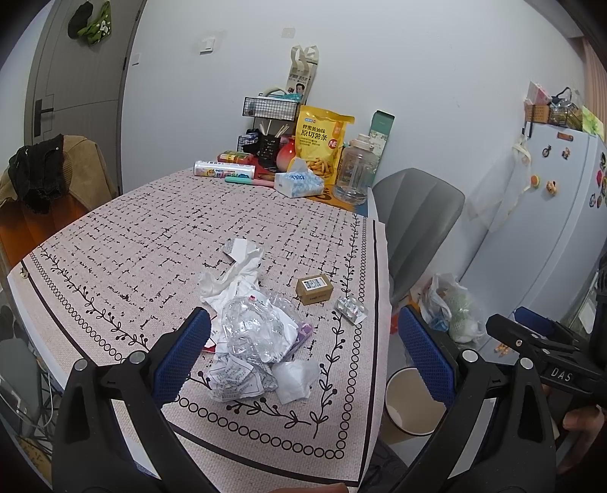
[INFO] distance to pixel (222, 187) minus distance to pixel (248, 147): -35.6 cm
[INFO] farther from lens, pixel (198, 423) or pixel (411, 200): pixel (411, 200)
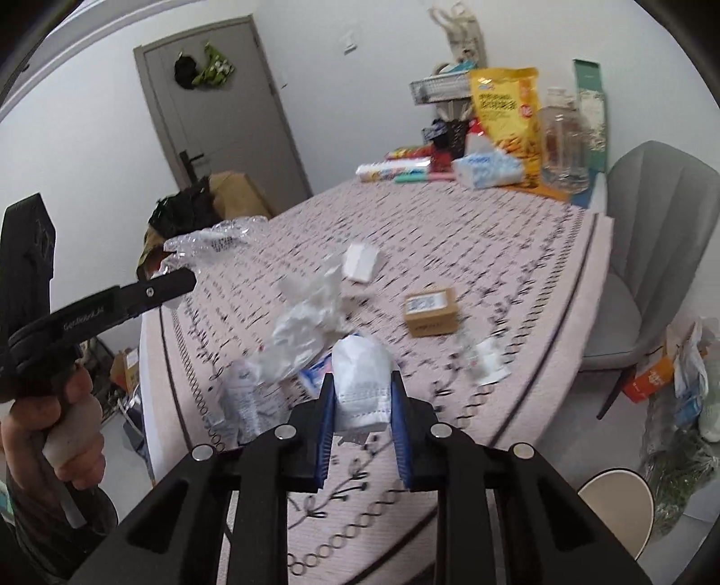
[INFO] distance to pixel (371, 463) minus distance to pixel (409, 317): -6.3 cm
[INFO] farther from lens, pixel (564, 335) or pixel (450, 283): pixel (450, 283)
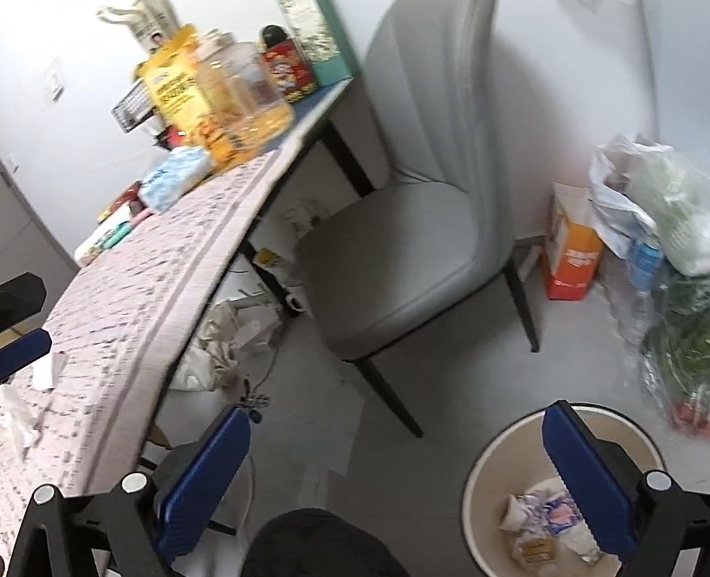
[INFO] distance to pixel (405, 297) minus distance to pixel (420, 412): -31.6 cm
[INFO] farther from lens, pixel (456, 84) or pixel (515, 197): pixel (515, 197)
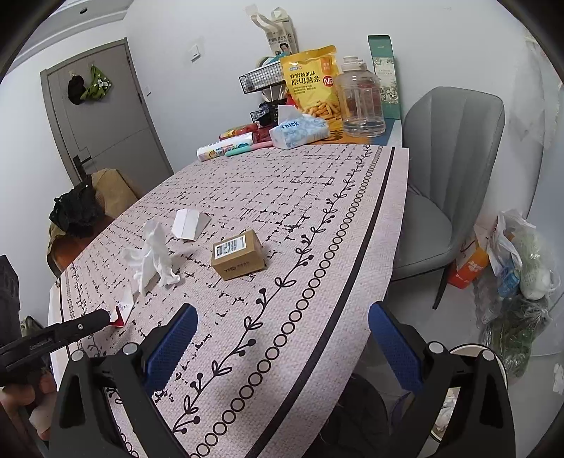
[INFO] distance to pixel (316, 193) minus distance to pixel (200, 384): 17.3 cm
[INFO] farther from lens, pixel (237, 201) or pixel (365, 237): pixel (237, 201)
